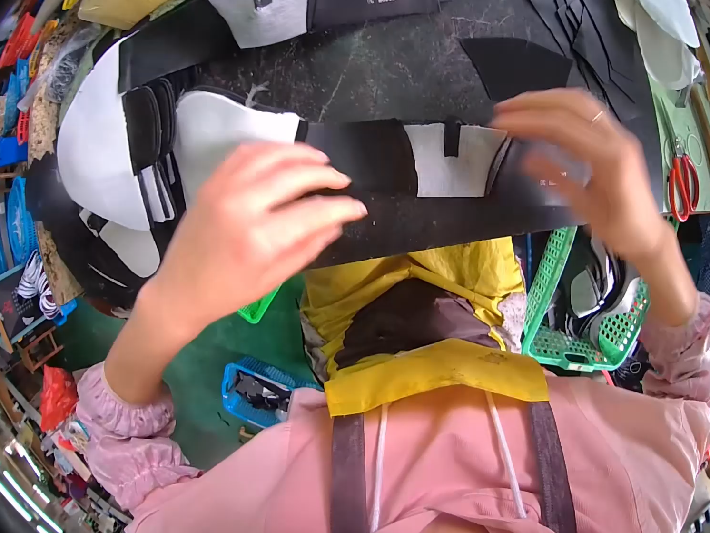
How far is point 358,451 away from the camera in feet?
0.564

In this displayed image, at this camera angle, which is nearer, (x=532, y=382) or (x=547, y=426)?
(x=547, y=426)

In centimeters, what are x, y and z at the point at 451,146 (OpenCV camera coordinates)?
(7.9, -10.1, 22.0)

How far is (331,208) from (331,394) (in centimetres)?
15.3

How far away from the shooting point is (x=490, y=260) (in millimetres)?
338

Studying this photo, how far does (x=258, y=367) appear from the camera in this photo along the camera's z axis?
4.021ft

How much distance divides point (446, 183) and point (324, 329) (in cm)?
26.9

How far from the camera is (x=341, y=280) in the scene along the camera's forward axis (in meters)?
0.368

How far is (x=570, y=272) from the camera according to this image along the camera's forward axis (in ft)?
1.594

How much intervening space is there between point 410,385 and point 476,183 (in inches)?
6.77

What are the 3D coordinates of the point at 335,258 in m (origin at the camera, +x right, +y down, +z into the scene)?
(-0.018, -0.007, 0.270)

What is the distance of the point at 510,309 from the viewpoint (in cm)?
37.9

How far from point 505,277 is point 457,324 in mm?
95

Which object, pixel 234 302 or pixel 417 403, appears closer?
pixel 234 302

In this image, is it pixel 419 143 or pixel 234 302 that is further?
pixel 419 143

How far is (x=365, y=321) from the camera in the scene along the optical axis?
387 millimetres

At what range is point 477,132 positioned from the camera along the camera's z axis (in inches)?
8.07

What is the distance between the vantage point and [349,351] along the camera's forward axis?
0.388m

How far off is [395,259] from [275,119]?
231mm

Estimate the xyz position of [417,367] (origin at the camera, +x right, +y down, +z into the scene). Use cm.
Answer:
(5.0, 8.4, 22.7)

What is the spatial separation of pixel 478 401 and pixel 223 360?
1.470 metres
